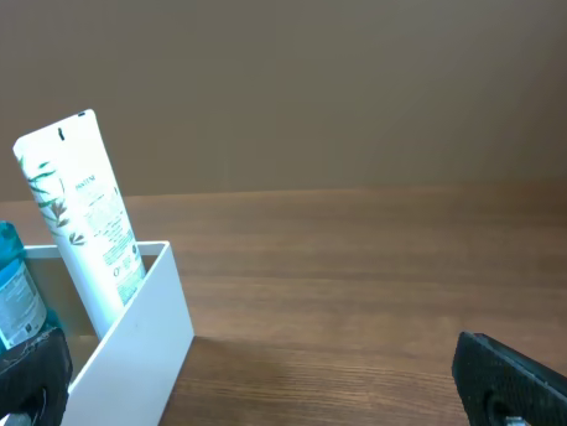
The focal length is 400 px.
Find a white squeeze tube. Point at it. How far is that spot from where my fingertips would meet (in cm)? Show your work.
Where the fingertips would meet: pixel (271, 349), depth ≈ 9.5 cm
White squeeze tube: pixel (60, 152), depth ≈ 24.8 cm
Forward = object depth − fingertip depth = 24.8 − 9.5 = 15.3 cm
Right of the fingertips ≈ -13.1 cm
Down from the fingertips ≈ -6.5 cm
Distance = √(forward² + right² + down²) = √(15.3² + (-13.1)² + (-6.5)²) = 21.2 cm
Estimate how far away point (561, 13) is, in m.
0.464
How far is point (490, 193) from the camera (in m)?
0.546
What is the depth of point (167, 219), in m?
0.596
